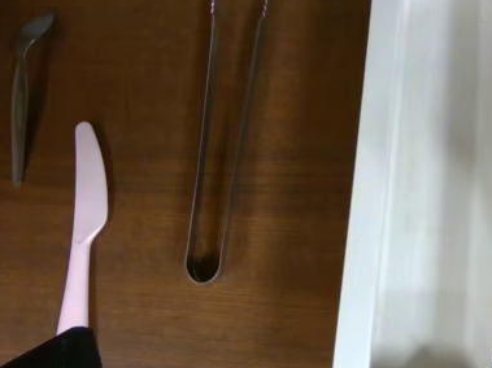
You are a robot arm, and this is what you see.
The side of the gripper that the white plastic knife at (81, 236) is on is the left.
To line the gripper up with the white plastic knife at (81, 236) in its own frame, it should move 14.0 centimetres to the left and 6.7 centimetres down.
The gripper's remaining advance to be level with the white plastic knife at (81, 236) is 16.0 centimetres.
